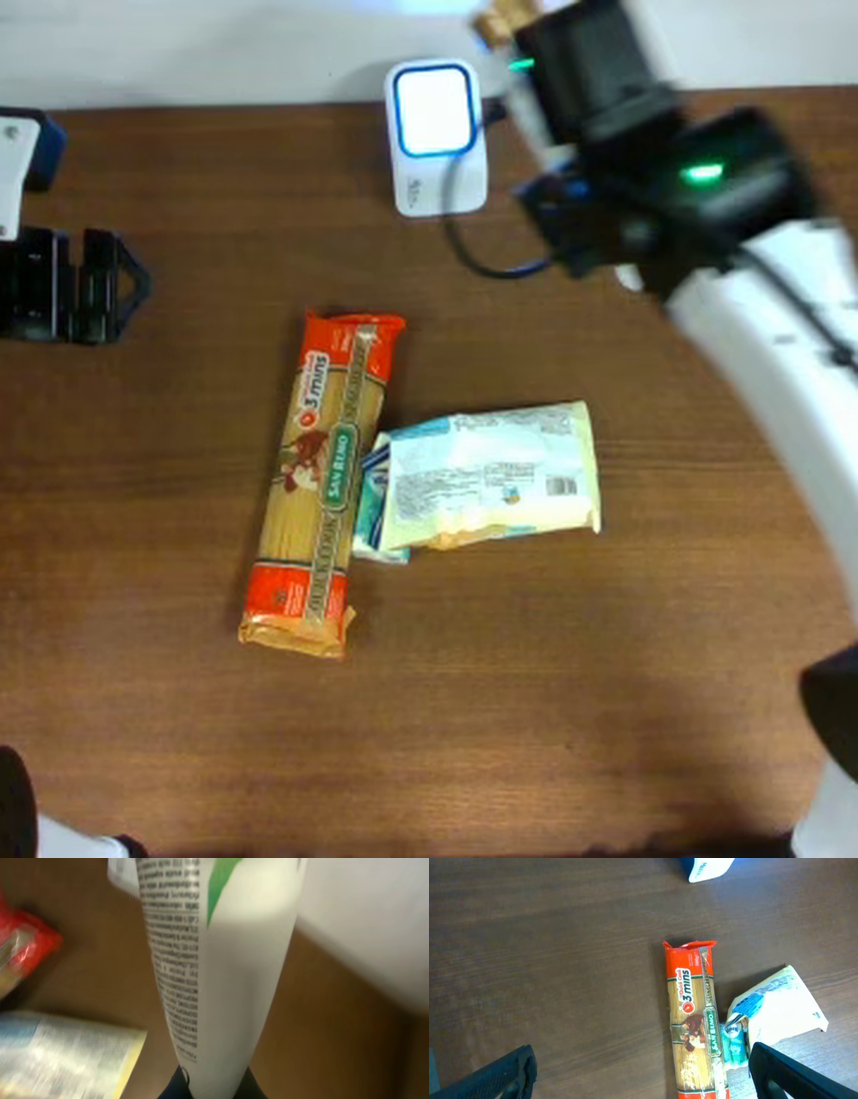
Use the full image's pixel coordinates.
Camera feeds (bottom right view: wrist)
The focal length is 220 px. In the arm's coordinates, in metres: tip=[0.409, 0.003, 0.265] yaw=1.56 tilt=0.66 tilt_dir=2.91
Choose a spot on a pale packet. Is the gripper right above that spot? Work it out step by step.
Pale packet: pixel (781, 1011)
Going straight down, the gripper lands at: (615, 1028)
Offset right in the picture ≈ 0.275 m
Offset up in the picture ≈ 0.031 m
Picture right, in the arm's axes = (cos(yaw), sin(yaw)) = (cos(1.56), sin(1.56)) = (0.011, 1.000)
Picture up, in the arm's axes = (-sin(yaw), cos(yaw)) = (-1.000, 0.011)
Move = offset right × picture right + offset up × picture up = 0.275 × (0.011, 1.000) + 0.031 × (-1.000, 0.011) = (-0.028, 0.275) m
Goal = tip + move = (0.409, 0.003) + (-0.028, 0.275) = (0.381, 0.278) m
Length of the move = √((-0.028)² + 0.275²) = 0.276 m
Lined up (within 0.02 m)? 0.276 ≥ 0.02, so no
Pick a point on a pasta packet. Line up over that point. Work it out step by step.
Pasta packet: pixel (698, 1018)
Going straight down, the gripper lands at: (615, 1028)
Offset right in the picture ≈ 0.132 m
Offset up in the picture ≈ 0.017 m
Picture right, in the arm's axes = (cos(yaw), sin(yaw)) = (cos(1.56), sin(1.56)) = (0.011, 1.000)
Picture up, in the arm's axes = (-sin(yaw), cos(yaw)) = (-1.000, 0.011)
Move = offset right × picture right + offset up × picture up = 0.132 × (0.011, 1.000) + 0.017 × (-1.000, 0.011) = (-0.016, 0.132) m
Goal = tip + move = (0.409, 0.003) + (-0.016, 0.132) = (0.393, 0.135) m
Length of the move = √((-0.016)² + 0.132²) = 0.133 m
Lined up before moving (within 0.02 m)? 0.133 ≥ 0.02, so no
